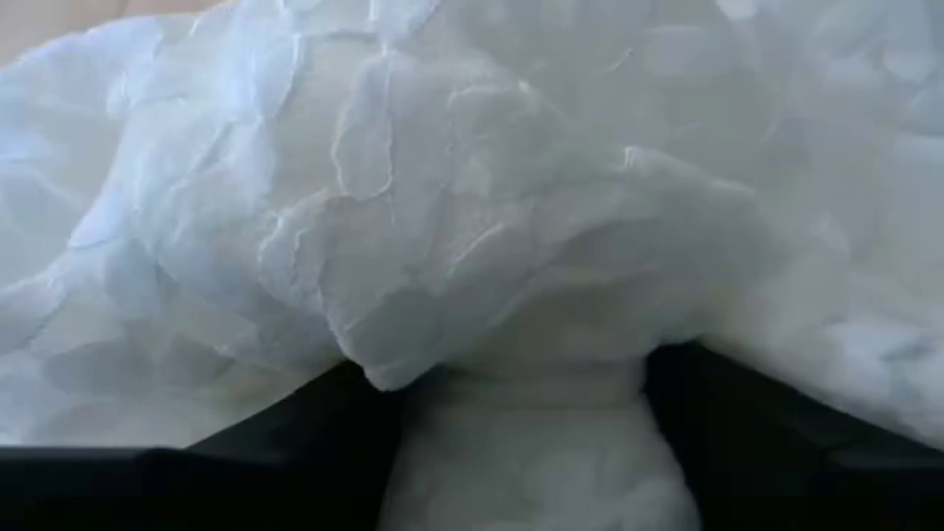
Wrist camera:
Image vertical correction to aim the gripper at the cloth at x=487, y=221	Up.
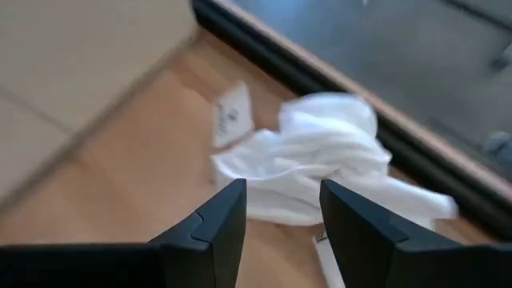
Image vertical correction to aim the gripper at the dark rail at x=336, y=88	Up.
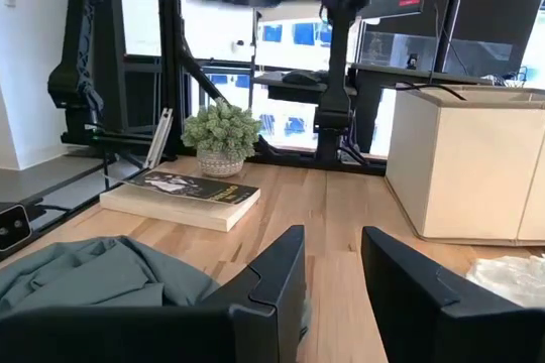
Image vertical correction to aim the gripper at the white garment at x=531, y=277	Down.
